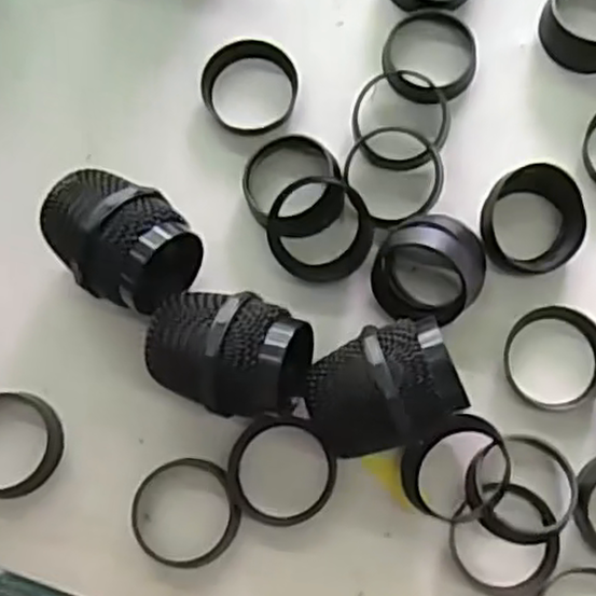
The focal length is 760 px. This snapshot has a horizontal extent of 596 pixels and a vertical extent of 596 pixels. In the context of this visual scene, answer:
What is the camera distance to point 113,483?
32.0 centimetres

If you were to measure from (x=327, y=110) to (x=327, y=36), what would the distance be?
0.040m

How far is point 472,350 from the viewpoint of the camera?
32.7cm

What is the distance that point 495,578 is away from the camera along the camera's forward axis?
0.985 feet

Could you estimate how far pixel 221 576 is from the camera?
311mm

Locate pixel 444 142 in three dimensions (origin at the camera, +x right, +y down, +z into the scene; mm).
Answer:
(67, -71, 349)

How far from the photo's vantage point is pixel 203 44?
37.0 centimetres

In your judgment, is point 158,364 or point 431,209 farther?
point 431,209

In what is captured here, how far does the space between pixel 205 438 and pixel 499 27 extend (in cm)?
23.3

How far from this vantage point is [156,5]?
1.233 feet

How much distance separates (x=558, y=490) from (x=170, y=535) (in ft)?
0.527

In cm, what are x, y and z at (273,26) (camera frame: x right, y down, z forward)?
(-1.1, -12.9, 36.9)

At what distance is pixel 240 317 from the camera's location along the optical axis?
0.289 m

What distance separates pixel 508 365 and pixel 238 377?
0.389 feet

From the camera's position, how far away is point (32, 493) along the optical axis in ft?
1.049

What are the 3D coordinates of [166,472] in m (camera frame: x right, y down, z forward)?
(-0.055, 0.073, 0.320)

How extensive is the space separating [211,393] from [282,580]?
0.283 feet

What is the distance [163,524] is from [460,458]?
12.5 centimetres

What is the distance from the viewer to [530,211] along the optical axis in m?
0.339

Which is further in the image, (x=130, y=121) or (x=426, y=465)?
(x=130, y=121)
